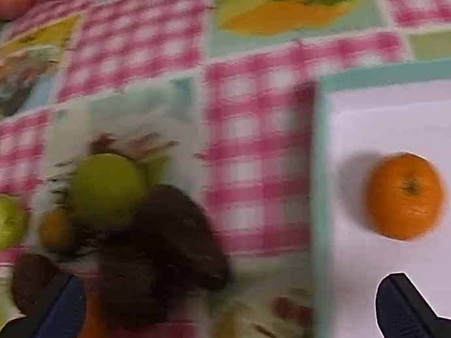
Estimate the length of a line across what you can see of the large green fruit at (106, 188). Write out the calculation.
Real span ≈ 4.0 cm
Opposite edges: (88, 226), (123, 156)
Span in pixels = √((123 − 88)² + (226 − 156)²) = 78 px
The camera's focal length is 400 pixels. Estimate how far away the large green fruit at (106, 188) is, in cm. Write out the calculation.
Depth = focal length × real span / span in pixels = 400 × 4.0 / 78 = 20.5 cm
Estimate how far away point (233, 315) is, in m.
0.177
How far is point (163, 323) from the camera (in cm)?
18.6
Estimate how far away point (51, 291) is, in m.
0.094
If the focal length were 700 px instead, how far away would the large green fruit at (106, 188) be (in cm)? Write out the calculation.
Depth = focal length × real span / span in pixels = 700 × 4.0 / 78 = 35.9 cm
